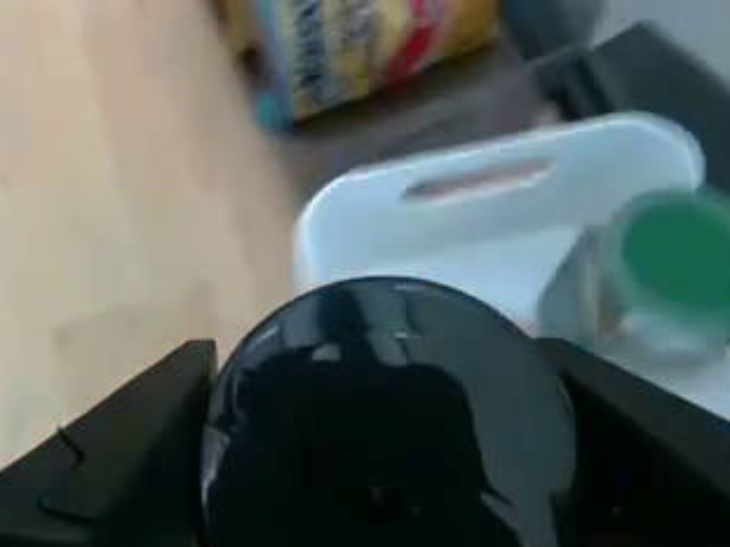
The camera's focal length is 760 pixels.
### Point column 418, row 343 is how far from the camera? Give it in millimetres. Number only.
87

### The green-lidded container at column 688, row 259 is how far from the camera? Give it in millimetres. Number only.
223

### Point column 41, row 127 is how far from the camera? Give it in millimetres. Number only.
370

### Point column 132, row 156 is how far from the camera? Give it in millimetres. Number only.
364

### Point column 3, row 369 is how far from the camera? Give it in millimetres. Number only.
330

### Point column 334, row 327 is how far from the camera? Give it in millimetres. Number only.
87

